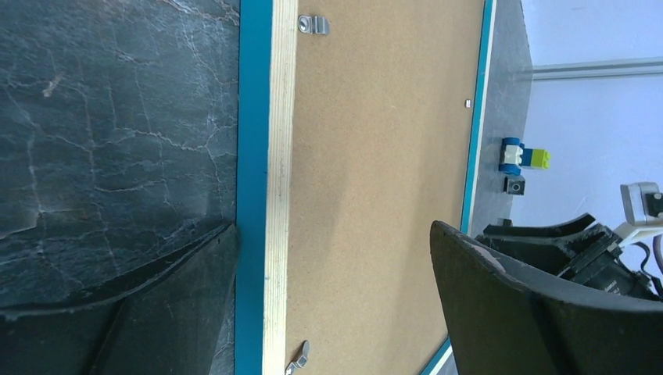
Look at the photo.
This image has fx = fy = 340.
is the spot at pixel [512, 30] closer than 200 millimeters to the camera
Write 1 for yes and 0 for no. 0
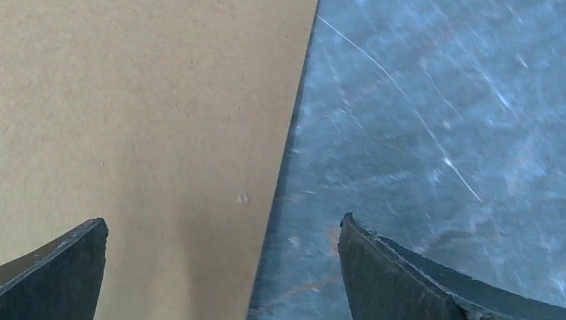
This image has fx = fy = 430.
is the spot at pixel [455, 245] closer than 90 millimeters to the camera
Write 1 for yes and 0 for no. 0
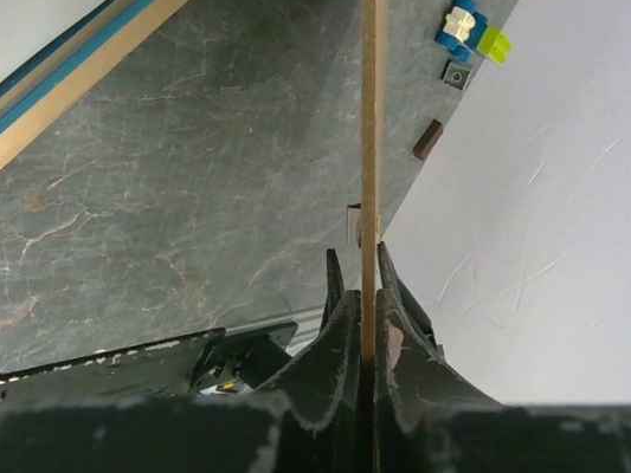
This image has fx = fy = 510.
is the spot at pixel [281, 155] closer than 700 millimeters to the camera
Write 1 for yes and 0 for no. 1
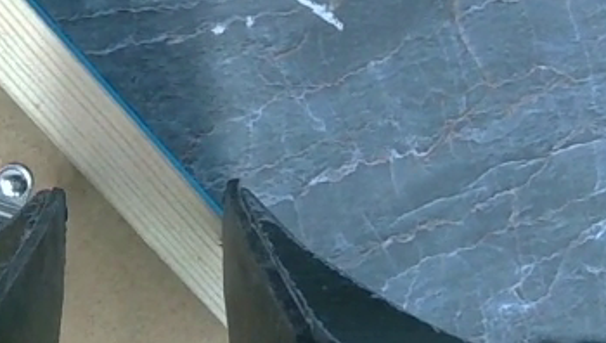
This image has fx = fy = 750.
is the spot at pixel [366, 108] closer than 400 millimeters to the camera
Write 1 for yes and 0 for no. 1
